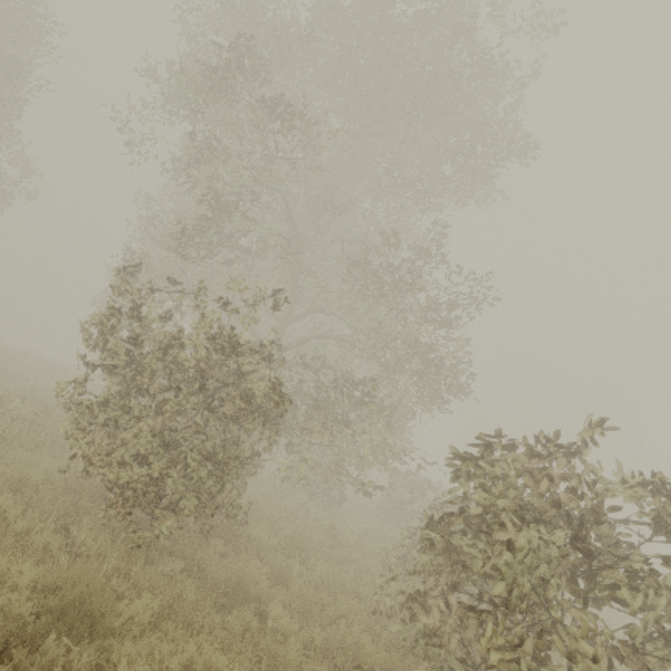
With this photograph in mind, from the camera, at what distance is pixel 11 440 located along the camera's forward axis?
900 centimetres

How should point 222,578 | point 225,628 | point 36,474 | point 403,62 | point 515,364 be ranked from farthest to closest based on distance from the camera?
point 515,364 > point 403,62 > point 36,474 > point 222,578 > point 225,628

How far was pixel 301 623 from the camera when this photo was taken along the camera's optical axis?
22.0 ft

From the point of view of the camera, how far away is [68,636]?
14.2 ft

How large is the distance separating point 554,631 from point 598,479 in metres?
1.86

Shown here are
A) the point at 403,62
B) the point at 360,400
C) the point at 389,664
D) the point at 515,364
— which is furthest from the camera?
the point at 515,364

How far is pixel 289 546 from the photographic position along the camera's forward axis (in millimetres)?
9428

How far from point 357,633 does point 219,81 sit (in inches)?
433

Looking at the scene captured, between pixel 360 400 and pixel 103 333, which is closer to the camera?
pixel 103 333

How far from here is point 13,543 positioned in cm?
557

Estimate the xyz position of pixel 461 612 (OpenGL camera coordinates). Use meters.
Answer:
(1.36, -3.09, -5.74)

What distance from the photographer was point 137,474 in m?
6.14

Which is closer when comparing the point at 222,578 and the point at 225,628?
the point at 225,628

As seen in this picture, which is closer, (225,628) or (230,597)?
(225,628)

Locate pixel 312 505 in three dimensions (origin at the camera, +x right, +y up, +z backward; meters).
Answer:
(-0.77, -5.00, -14.69)

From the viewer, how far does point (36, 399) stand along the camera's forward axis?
1449cm

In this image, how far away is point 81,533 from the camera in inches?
249

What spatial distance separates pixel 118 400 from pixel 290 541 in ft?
15.7

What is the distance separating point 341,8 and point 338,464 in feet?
47.6
